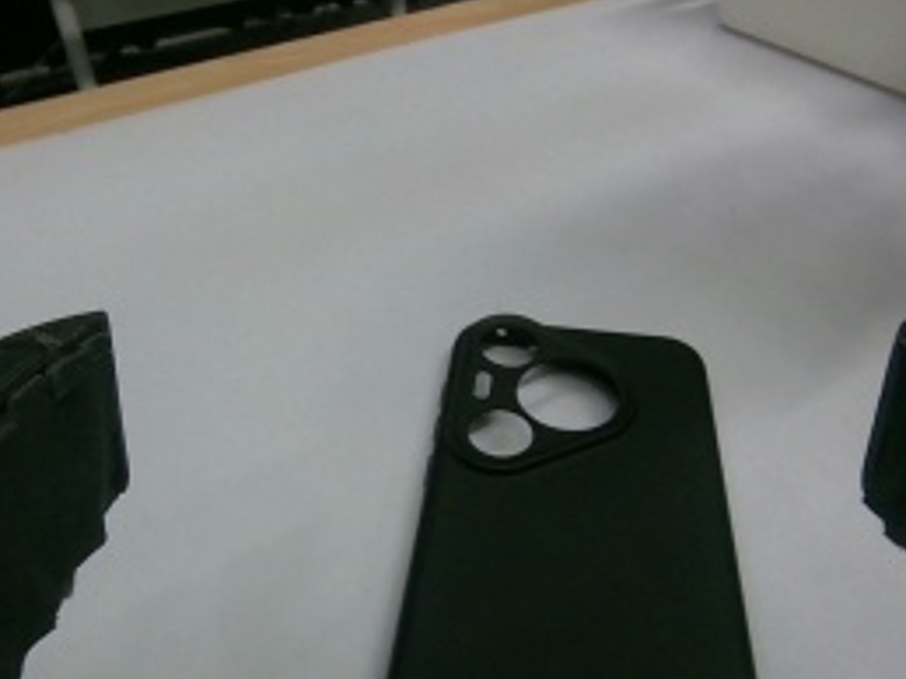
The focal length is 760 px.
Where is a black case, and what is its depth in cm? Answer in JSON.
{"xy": [575, 565], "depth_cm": 17.8}
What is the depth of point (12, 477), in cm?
6.8
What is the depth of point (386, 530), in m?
0.198
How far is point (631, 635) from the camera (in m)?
0.165
